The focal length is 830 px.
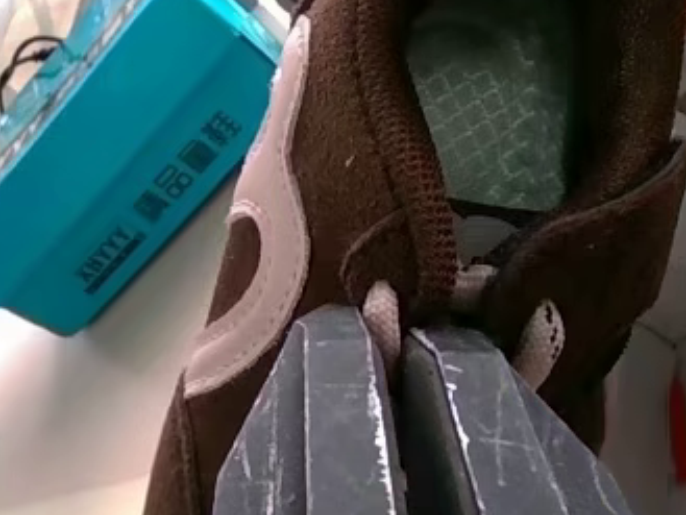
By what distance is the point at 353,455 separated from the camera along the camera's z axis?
65 millimetres

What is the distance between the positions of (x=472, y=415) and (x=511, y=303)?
31mm

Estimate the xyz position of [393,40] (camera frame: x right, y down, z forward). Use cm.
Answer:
(0.6, -2.7, 10.5)

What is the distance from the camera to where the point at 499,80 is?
115 mm

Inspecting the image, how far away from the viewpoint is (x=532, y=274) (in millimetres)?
99

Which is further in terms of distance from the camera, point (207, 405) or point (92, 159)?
point (92, 159)

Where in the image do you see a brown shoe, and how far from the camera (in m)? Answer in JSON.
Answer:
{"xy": [376, 182], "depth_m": 0.102}

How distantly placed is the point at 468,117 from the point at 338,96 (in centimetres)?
2.0

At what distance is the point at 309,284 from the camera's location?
0.357 ft

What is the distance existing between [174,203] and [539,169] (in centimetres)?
43.9

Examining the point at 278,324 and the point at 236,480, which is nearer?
the point at 236,480

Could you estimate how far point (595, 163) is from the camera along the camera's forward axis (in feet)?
0.36

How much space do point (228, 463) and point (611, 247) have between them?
5.7 centimetres

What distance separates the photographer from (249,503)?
65 millimetres

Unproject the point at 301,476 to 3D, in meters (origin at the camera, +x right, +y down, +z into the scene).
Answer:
(-0.003, 0.017, 0.065)

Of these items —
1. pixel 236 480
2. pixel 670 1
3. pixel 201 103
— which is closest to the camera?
pixel 236 480

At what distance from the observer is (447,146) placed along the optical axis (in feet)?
0.38

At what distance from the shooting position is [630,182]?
105 millimetres
